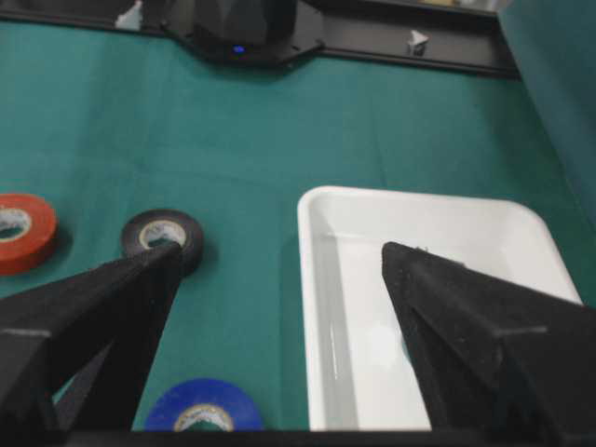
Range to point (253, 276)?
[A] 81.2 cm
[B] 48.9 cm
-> [B] 48.9 cm
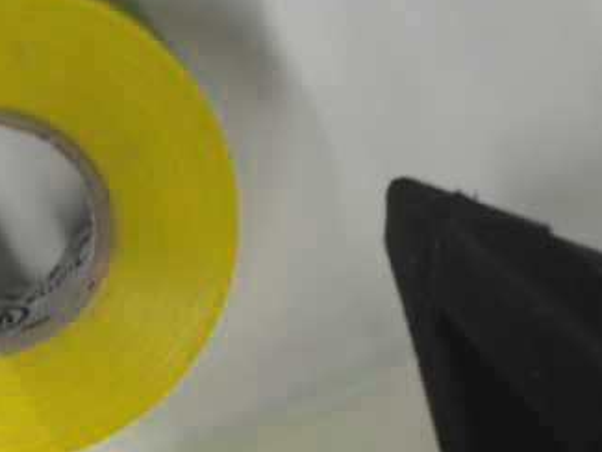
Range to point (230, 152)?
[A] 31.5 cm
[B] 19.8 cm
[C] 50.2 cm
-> [B] 19.8 cm
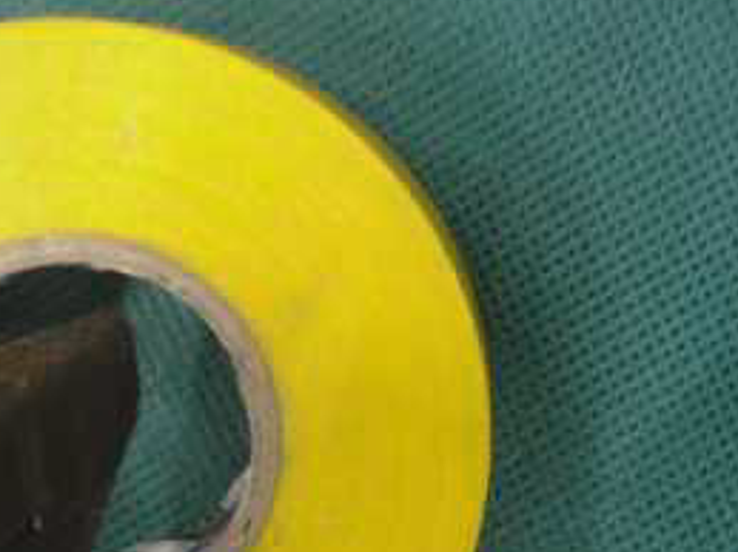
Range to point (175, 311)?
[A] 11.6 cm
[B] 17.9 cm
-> [B] 17.9 cm
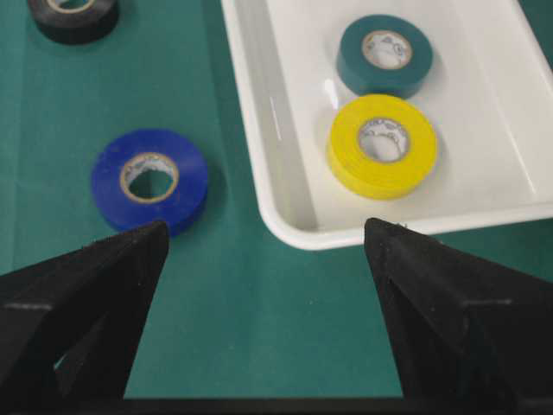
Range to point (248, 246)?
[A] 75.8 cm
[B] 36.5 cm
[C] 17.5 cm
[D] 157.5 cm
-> [B] 36.5 cm
